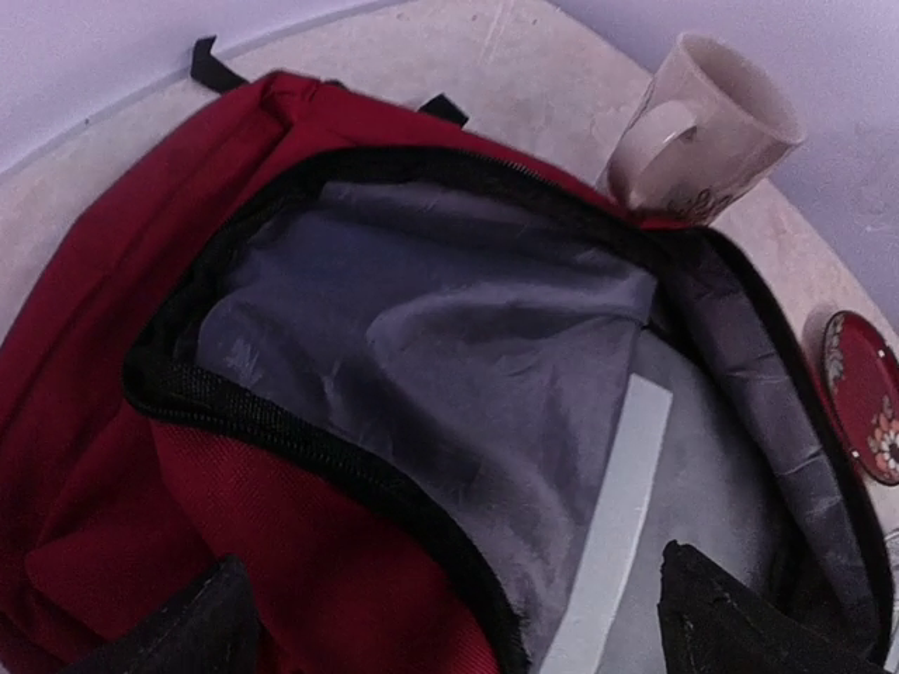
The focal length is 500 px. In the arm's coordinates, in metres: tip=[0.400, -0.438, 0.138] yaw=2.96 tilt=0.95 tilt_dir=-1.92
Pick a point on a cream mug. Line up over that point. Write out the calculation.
Cream mug: pixel (712, 127)
Going straight down, the gripper lands at: (433, 581)
Offset right in the picture ≈ 0.137 m
Offset up in the picture ≈ 0.190 m
Picture right, in the arm's axes = (cos(yaw), sin(yaw)) = (cos(2.96), sin(2.96)) = (-0.984, 0.181)
Picture up, in the arm's axes = (-sin(yaw), cos(yaw)) = (-0.181, -0.984)
Move = offset right * picture right + offset up * picture up = 0.137 * (-0.984, 0.181) + 0.190 * (-0.181, -0.984) = (-0.169, -0.162) m
Target = tip + move = (0.400, -0.438) + (-0.169, -0.162) = (0.231, -0.600) m
Distance to move = sqrt((-0.169)^2 + (-0.162)^2) = 0.234 m
Lined up before moving (within 0.02 m)? 0.234 >= 0.02, so no
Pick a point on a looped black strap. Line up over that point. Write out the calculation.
Looped black strap: pixel (207, 70)
Going straight down, the gripper lands at: (433, 581)
Offset right in the picture ≈ -0.161 m
Offset up in the picture ≈ 0.328 m
Picture right, in the arm's axes = (cos(yaw), sin(yaw)) = (cos(2.96), sin(2.96)) = (-0.984, 0.181)
Picture up, in the arm's axes = (-sin(yaw), cos(yaw)) = (-0.181, -0.984)
Move = offset right * picture right + offset up * picture up = -0.161 * (-0.984, 0.181) + 0.328 * (-0.181, -0.984) = (0.099, -0.352) m
Target = tip + move = (0.400, -0.438) + (0.099, -0.352) = (0.499, -0.790) m
Distance to move = sqrt(0.099^2 + (-0.352)^2) = 0.366 m
Lined up before moving (within 0.02 m)? 0.366 >= 0.02, so no
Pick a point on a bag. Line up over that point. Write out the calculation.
Bag: pixel (347, 347)
Going straight down, the gripper lands at: (433, 581)
Offset right in the picture ≈ -0.025 m
Offset up in the picture ≈ 0.062 m
Picture right, in the arm's axes = (cos(yaw), sin(yaw)) = (cos(2.96), sin(2.96)) = (-0.984, 0.181)
Picture up, in the arm's axes = (-sin(yaw), cos(yaw)) = (-0.181, -0.984)
Move = offset right * picture right + offset up * picture up = -0.025 * (-0.984, 0.181) + 0.062 * (-0.181, -0.984) = (0.013, -0.066) m
Target = tip + move = (0.400, -0.438) + (0.013, -0.066) = (0.413, -0.504) m
Distance to move = sqrt(0.013^2 + (-0.066)^2) = 0.067 m
Lined up before moving (within 0.02 m)? 0.067 >= 0.02, so no
